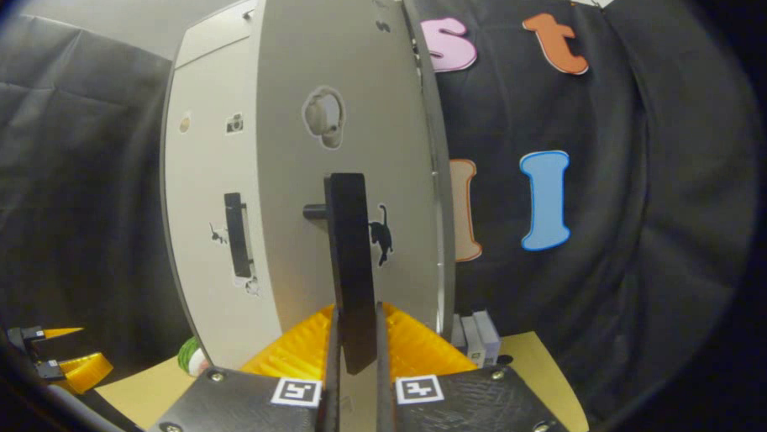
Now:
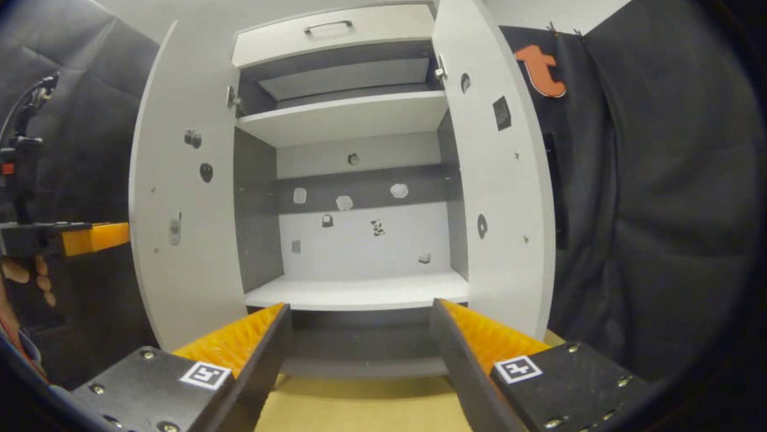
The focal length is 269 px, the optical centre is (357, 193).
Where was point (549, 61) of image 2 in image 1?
[567, 33]
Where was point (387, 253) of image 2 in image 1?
hidden
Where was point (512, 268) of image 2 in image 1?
hidden
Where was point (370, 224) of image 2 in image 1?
hidden
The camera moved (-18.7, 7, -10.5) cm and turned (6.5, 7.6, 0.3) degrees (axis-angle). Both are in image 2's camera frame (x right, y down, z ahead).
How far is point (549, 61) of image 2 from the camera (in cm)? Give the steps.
Same point in image 1: (567, 33)
Lens distortion: too large to triangulate
Depth: about 82.0 cm
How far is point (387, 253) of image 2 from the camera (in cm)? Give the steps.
Same point in image 1: hidden, so can't triangulate
Depth: about 84.7 cm
